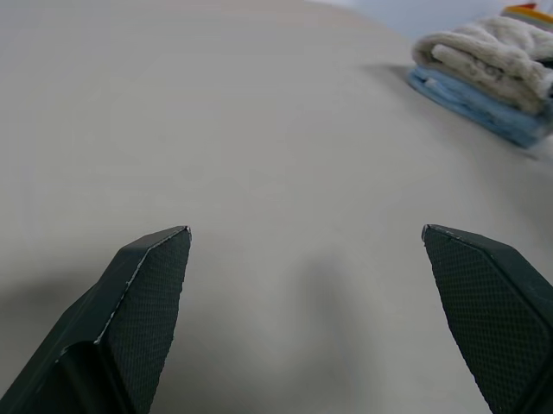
Operator: Identify whichever of the surface at (293, 327) and the surface at (159, 324) lies farther from the camera.
Robot: The surface at (293, 327)
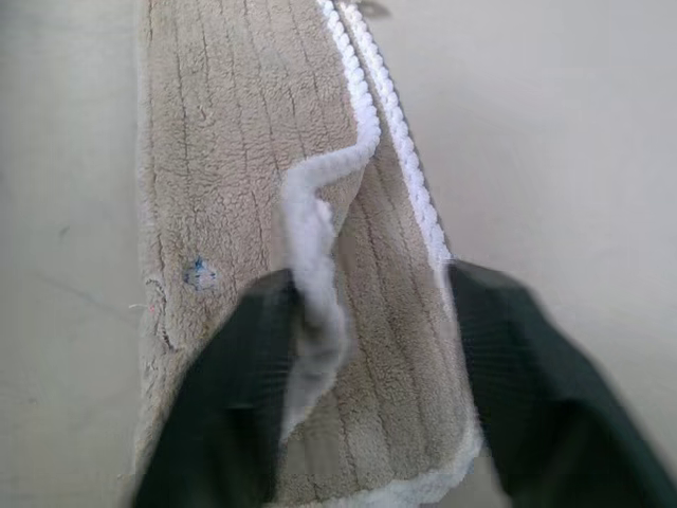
Operator: Identify whichever of the surface at (478, 411) and the surface at (190, 112) lies farther from the camera.
Robot: The surface at (190, 112)
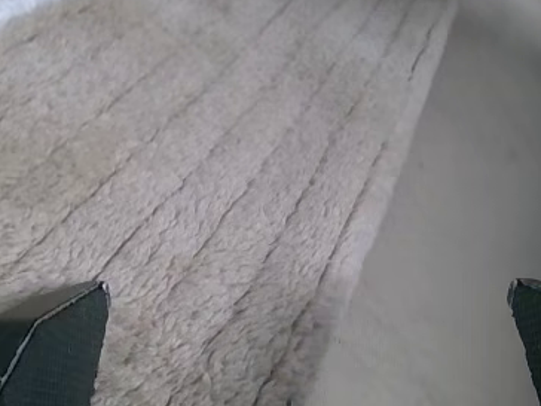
Operator: Identify whichever of the surface at (86, 176) and the surface at (370, 323) lies farther from the camera.
Robot: The surface at (370, 323)
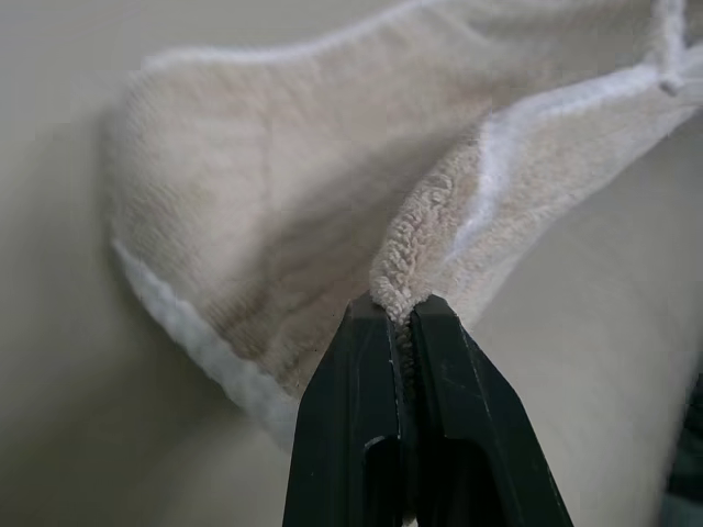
Operator: Identify whichever of the surface at (338, 98) and the surface at (445, 339) lies farther from the camera.
Robot: The surface at (338, 98)
